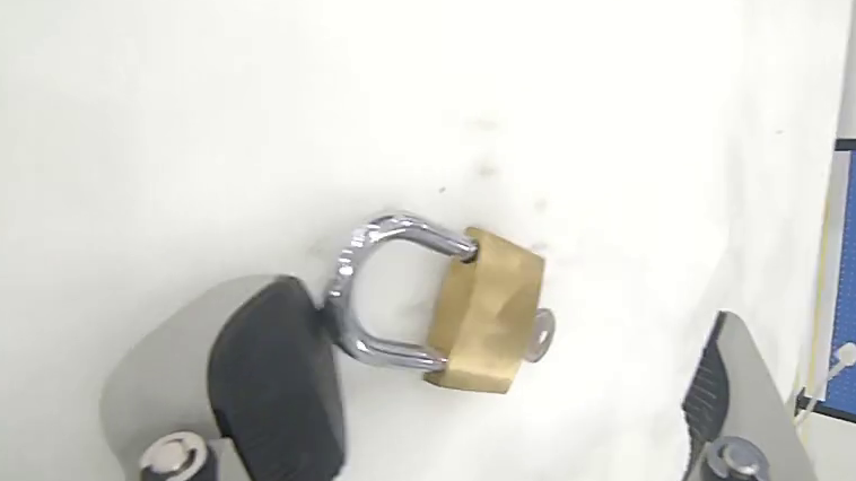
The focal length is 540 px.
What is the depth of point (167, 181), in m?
0.103
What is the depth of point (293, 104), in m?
0.117
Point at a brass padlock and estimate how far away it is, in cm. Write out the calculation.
Location: (491, 322)
Edges: (421, 372), (463, 233)
Apparent size = √((463 − 421)² + (372 − 233)²) = 145 px
Actual size ≈ 4.1 cm
Distance from the camera = focal length × actual size / apparent size = 540 × 4.1 / 145 = 15.3 cm
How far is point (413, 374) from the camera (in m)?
0.161
